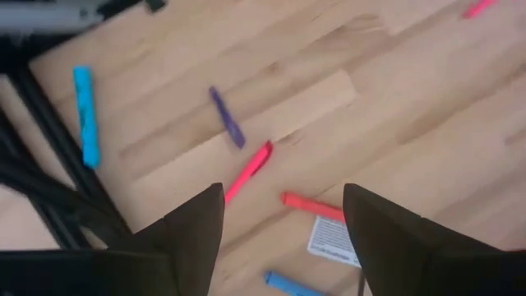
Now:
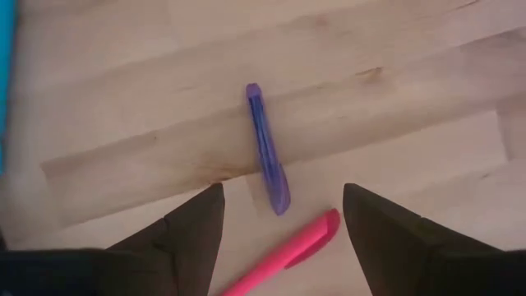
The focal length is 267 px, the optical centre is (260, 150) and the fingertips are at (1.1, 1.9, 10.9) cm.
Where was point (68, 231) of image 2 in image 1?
[137, 183]
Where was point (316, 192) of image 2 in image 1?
[258, 134]
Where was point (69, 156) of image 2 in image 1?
[130, 145]
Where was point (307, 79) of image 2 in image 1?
[239, 77]
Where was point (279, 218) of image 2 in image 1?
[241, 151]
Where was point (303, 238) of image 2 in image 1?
[256, 158]
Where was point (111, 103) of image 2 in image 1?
[144, 113]
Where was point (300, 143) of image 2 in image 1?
[243, 111]
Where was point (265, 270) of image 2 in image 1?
[241, 179]
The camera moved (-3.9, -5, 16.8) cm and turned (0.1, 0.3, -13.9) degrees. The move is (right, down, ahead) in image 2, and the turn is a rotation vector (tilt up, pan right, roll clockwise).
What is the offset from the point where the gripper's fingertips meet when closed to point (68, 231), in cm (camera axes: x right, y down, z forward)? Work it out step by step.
Match in image 1: (137, 183)
Lens distortion: small
Without the rotation = (137, 183) rotated by (-0.1, -0.3, 13.9) degrees = (131, 153)
Parallax in y = 153 - 231 = -78 px
Pixels from centre = 153 - 150 = 3 px
Depth = (focal length * move down - pixels from centre * move ahead) / parallax = (267 * (-5) - 3 * 16.8) / (-78) = (-1335 - 50.4) / (-78) = -1385.4 / (-78) = 17.8 cm
Right of the camera ≈ -13.0 cm
Down from the camera ≈ 5.5 cm
Offset = (right, down, depth) - fingertips = (-13.0, 5.5, 17.8) - (1.1, 1.9, 10.9) = (-14.1, 3.6, 6.9) cm
Between the fingers? no
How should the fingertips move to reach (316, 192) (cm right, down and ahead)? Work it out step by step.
Match in image 1: (258, 134)
Lens distortion: small
Without the rotation = (258, 134) rotated by (-0.1, -0.3, 13.9) degrees = (260, 134)
Parallax in y = 134 - 192 = -58 px
Pixels from centre = 134 - 150 = -16 px
Depth = (focal length * move down - pixels from centre * move ahead) / parallax = (267 * (-5) - (-16) * 16.8) / (-58) = (-1335 - (-268.8)) / (-58) = -1066.2 / (-58) = 18.4 cm
Right of the camera = (x - centre x) * depth / focal length = (316 - 260) * 18.4 / 267 = 3.9 cm
Down from the camera = (y - centre y) * depth / focal length = (192 - 150) * 18.4 / 267 = 2.9 cm
Offset = (right, down, depth) - fingertips = (3.9, 2.9, 18.4) - (1.1, 1.9, 10.9) = (2.8, 1.0, 7.5) cm
Between the fingers? no
